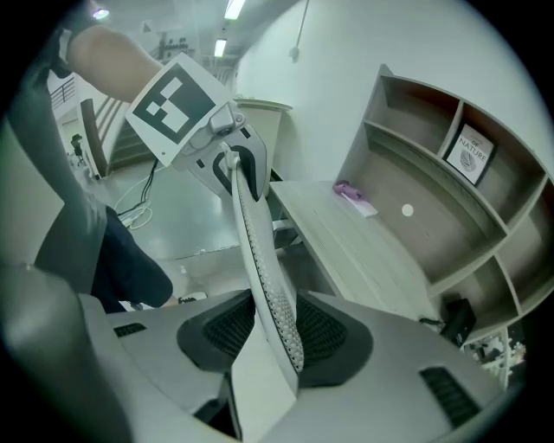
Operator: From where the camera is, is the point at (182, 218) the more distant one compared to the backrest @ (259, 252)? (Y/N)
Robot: Y
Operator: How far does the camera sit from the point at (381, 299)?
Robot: 25.2 cm
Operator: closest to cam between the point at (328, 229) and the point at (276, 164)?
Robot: the point at (328, 229)
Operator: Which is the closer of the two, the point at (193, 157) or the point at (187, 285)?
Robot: the point at (193, 157)
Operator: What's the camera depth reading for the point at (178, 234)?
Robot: 74.9 cm
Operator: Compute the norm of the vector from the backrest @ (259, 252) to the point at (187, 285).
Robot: 97.8 cm
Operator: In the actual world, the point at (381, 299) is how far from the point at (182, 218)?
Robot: 115.9 cm
